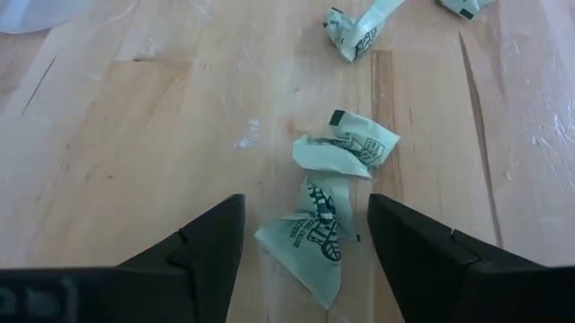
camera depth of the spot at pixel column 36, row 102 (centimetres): 14.4
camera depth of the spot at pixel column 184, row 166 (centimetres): 12.6
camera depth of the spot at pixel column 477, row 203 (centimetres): 11.1
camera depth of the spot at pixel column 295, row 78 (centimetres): 14.0
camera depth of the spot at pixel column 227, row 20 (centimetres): 15.9
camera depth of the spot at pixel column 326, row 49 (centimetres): 14.6
